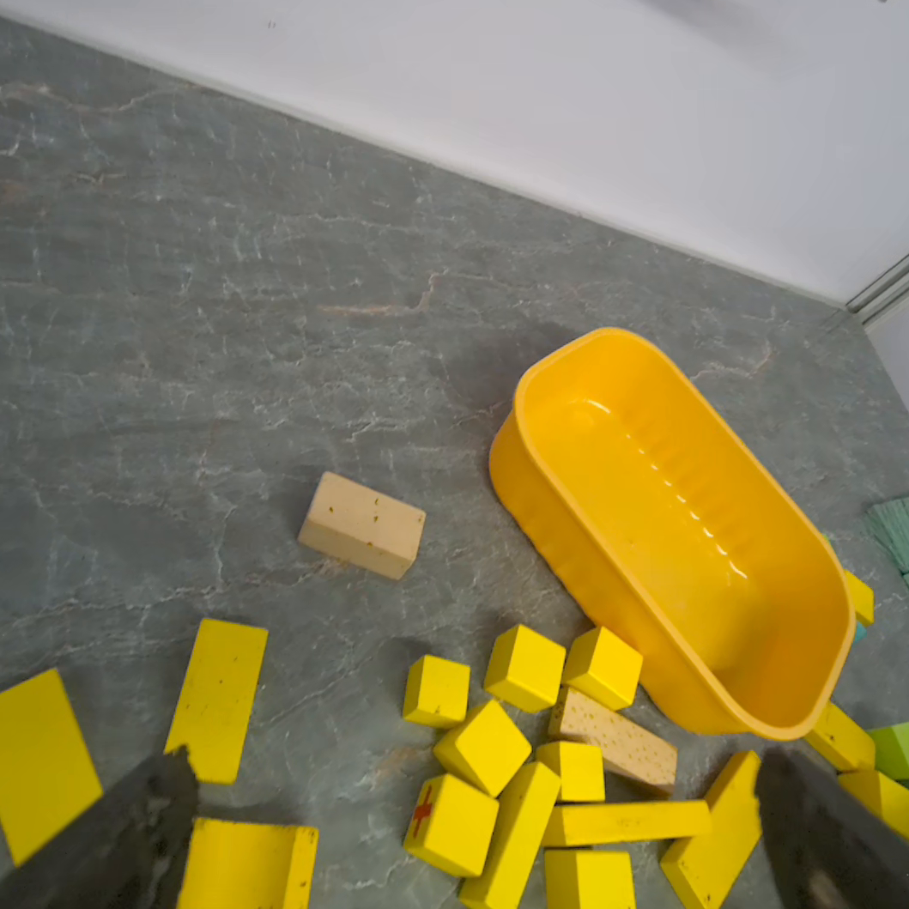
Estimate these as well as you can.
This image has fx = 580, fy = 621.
**If the yellow-orange tub at (677, 541) were pushed sideways toward the image's middle, would it go left or right?**
left

**In a horizontally flipped copy of this photo, which side would the plain tan block at (362, 526) be on compared with the yellow building block at (225, 663), right or left?**
left

**With the camera held level facing south, which way from centre lies the yellow building block at (225, 663), east or west?**
east

